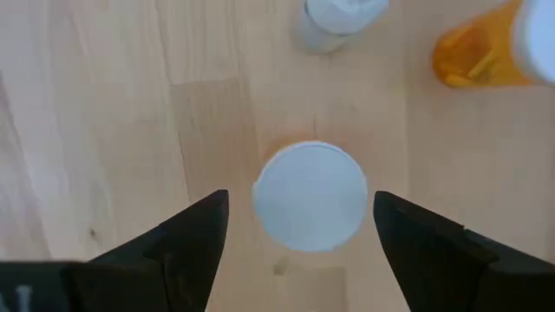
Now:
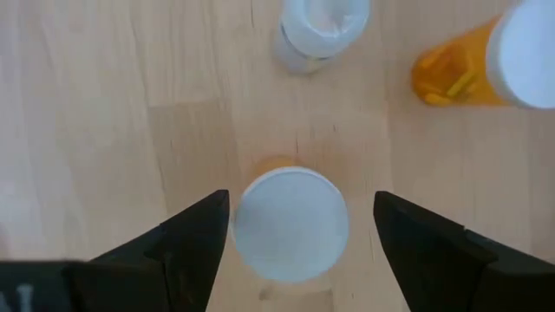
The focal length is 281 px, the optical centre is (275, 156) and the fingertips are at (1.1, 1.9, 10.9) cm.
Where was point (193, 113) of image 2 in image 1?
[214, 91]
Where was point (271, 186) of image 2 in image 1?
[291, 161]
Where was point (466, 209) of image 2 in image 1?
[481, 199]
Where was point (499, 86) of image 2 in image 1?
[525, 65]
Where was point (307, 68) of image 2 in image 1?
[328, 47]
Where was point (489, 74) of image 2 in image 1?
[514, 52]
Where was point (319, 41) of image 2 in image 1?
[342, 15]
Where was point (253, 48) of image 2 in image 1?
[274, 26]
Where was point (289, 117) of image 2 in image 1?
[308, 96]
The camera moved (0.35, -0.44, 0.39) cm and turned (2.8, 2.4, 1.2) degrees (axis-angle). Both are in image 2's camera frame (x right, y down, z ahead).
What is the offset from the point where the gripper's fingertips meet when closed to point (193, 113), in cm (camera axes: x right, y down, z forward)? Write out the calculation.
Match in image 1: (214, 91)
Lens distortion: small
Without the rotation = (214, 91) rotated by (-2.8, -2.4, -1.2) degrees = (201, 106)
Parallax in x = 201 - 193 = 8 px, too small to triangulate
Depth by eye ~ 16.2 cm
Right of the camera = (x - centre x) * depth / focal length = (193 - 275) * 16.2 / 281 = -4.7 cm
Down from the camera = (y - centre y) * depth / focal length = (113 - 156) * 16.2 / 281 = -2.5 cm
Offset = (right, down, depth) - fingertips = (-4.7, -2.5, 16.2) - (1.1, 1.9, 10.9) = (-5.8, -4.4, 5.3) cm
Would the fingertips close on that exact spot? no
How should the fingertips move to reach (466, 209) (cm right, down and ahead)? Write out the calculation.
Match in image 1: (481, 199)
Lens distortion: small
Without the rotation = (481, 199) rotated by (-2.8, -2.4, -1.2) degrees = (466, 208)
Parallax in y = 208 - 209 = -1 px, too small to triangulate
Depth by eye ~ 18.3 cm
Right of the camera ~ 12.6 cm
Down from the camera ~ 3.5 cm
Offset = (right, down, depth) - fingertips = (12.6, 3.5, 18.3) - (1.1, 1.9, 10.9) = (11.5, 1.6, 7.4) cm
Would the fingertips close on that exact spot? no
